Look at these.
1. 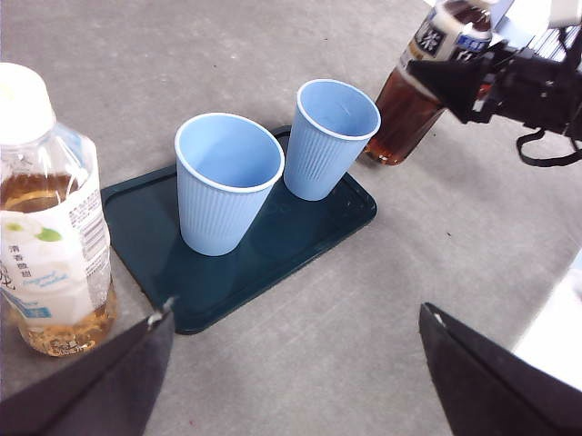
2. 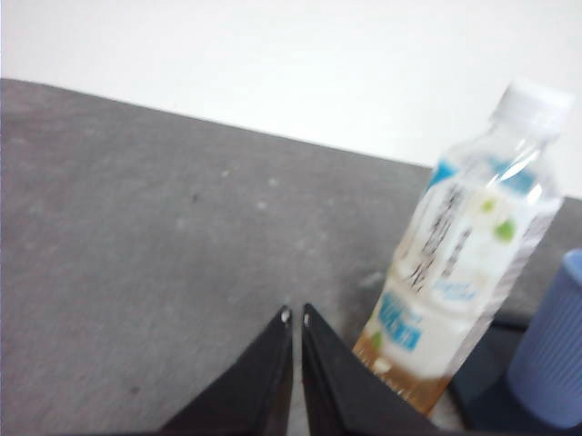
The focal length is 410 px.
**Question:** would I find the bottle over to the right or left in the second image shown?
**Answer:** right

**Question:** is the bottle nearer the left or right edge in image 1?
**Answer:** left

